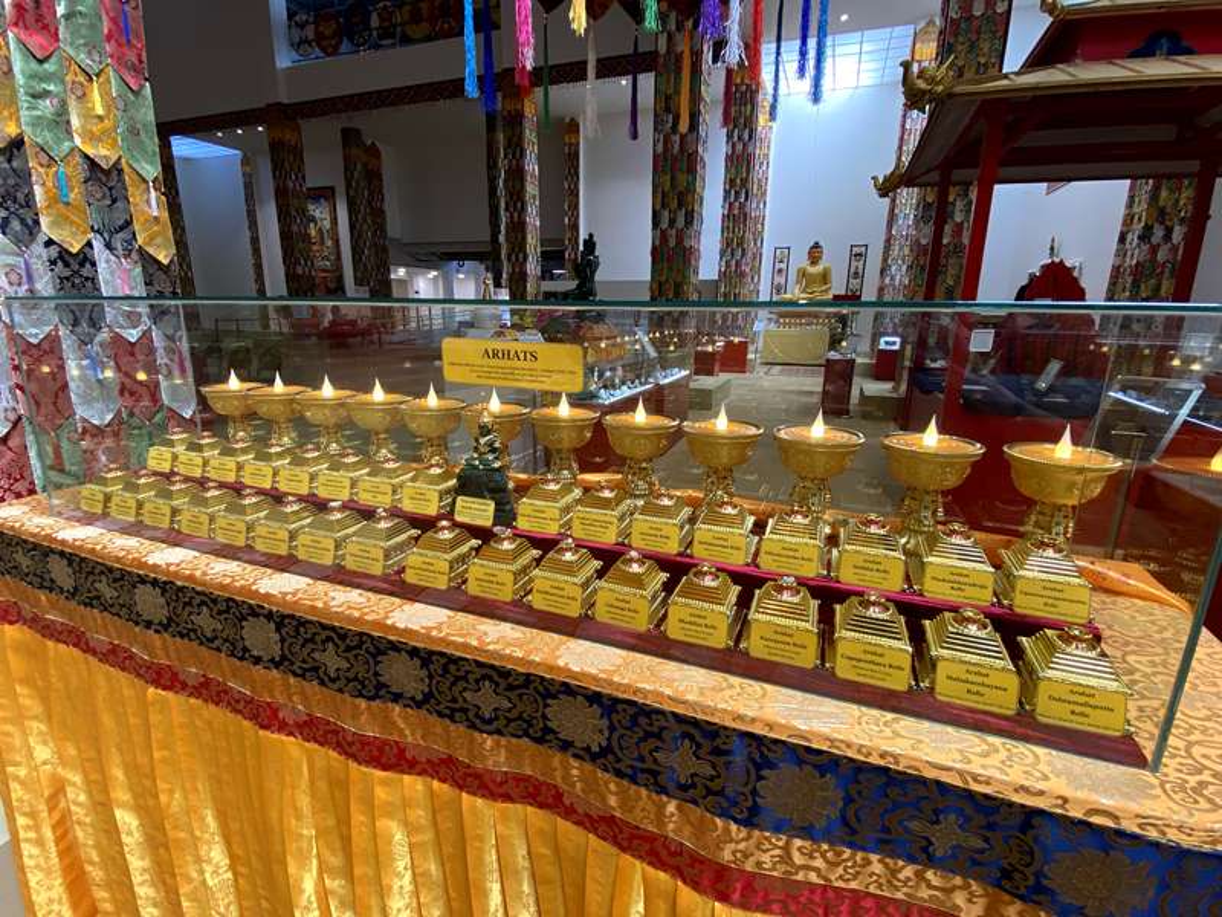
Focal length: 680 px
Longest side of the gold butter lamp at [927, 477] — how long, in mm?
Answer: 136
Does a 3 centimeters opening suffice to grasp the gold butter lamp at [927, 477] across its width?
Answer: No
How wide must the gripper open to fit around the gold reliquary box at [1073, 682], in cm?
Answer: 7.6
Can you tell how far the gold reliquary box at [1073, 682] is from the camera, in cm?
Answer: 53.1
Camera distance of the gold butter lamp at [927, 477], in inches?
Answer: 26.5
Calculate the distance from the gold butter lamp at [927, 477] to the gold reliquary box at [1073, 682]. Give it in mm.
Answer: 216
